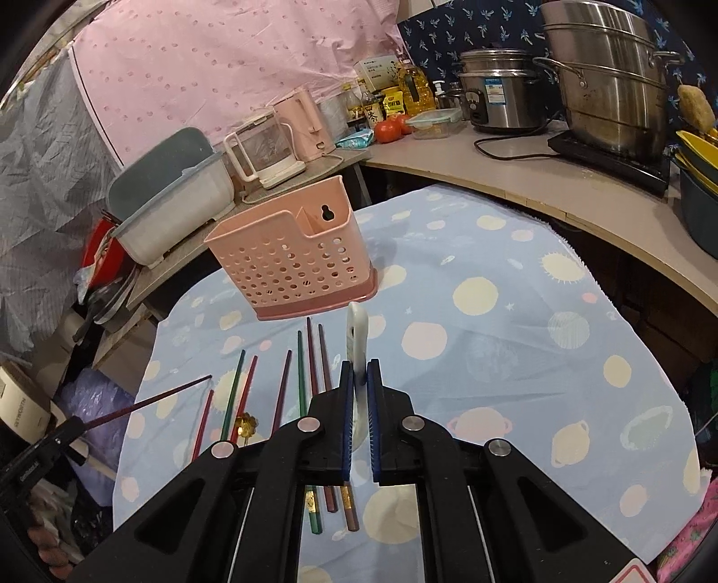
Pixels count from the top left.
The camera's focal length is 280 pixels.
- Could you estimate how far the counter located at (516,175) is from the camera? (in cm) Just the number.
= 41.5
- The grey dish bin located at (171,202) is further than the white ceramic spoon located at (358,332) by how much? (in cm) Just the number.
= 48.1
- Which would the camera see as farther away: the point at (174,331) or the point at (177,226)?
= point at (177,226)
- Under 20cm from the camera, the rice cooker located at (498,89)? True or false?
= false
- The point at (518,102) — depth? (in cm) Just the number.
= 50.0
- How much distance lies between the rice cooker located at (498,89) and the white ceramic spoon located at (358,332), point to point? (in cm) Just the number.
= 76.5
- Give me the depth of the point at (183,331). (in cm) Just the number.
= 45.4
